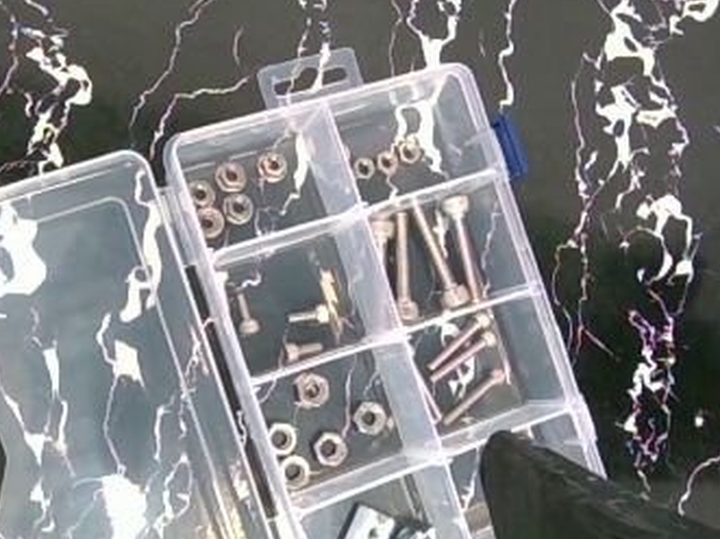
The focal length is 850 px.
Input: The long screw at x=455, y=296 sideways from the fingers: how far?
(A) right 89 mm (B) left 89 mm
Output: (A) right 89 mm
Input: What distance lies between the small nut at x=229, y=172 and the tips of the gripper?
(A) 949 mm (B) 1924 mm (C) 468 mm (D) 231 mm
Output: (D) 231 mm
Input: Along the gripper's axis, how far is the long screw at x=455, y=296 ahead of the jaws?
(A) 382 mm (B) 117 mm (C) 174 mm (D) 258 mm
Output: (C) 174 mm
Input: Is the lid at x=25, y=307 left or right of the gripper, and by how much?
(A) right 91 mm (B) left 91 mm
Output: (B) left 91 mm
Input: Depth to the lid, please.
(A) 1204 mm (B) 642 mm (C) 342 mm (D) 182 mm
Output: (C) 342 mm
